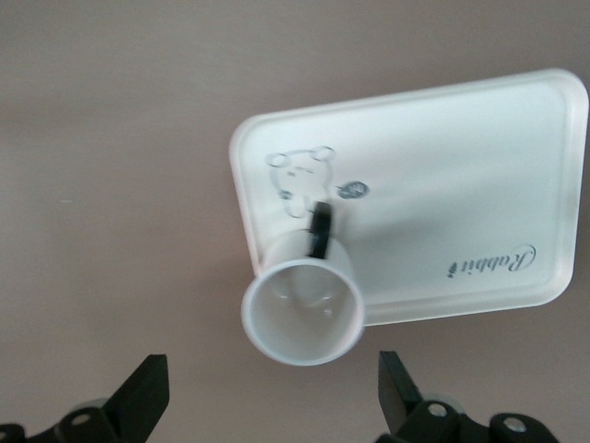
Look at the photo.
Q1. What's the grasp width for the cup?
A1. approx. 9.1 cm

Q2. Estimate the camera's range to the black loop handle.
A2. approx. 32.5 cm

